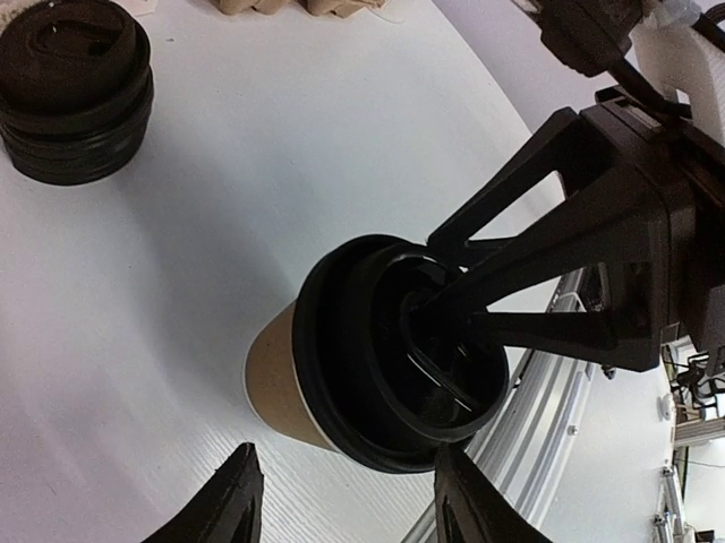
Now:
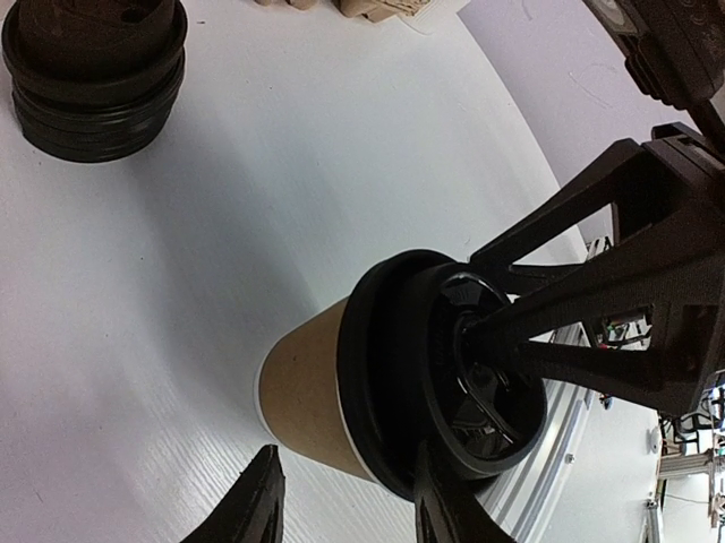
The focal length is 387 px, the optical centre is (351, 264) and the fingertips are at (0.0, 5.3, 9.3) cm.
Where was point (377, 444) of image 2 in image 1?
[334, 419]
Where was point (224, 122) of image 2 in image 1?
[199, 133]
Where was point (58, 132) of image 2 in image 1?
[45, 161]
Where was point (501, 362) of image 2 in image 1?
[457, 335]
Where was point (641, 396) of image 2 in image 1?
[598, 355]
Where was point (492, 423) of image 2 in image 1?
[448, 393]
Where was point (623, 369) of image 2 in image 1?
[577, 331]
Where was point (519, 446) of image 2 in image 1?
[478, 413]
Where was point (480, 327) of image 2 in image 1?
[432, 303]
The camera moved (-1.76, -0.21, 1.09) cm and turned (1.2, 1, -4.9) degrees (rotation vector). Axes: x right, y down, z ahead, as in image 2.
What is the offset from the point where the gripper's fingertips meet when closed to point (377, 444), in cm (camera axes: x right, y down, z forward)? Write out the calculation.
Match in image 1: (334, 419)
Lens distortion: too large to triangulate
Estimated depth ~ 9.6 cm
Right of the camera ~ 0.7 cm
Down from the camera ~ 4.8 cm
Offset = (right, down, depth) - fingertips = (0.7, 4.8, 9.6) - (0.0, 5.3, 9.3) = (0.7, -0.5, 0.3) cm
Between the fingers? yes
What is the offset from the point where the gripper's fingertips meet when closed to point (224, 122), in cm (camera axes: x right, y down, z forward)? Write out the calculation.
Match in image 1: (199, 133)
Lens distortion: too large to triangulate
Estimated depth ~ 21.2 cm
Right of the camera ~ -7.6 cm
Down from the camera ~ -8.5 cm
Offset = (right, down, depth) - fingertips = (-7.6, -8.5, 21.2) - (0.0, 5.3, 9.3) = (-7.6, -13.8, 11.9) cm
Between the fingers? no
